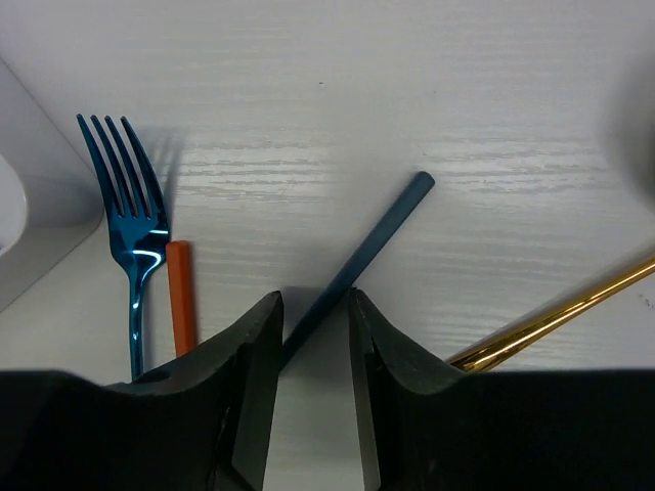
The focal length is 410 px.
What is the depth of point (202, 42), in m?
0.143
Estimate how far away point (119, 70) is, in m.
0.146
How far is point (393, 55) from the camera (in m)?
0.139
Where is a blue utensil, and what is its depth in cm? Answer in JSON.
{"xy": [420, 186], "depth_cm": 13.9}
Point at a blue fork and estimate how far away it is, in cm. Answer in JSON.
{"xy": [139, 234], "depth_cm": 15.0}
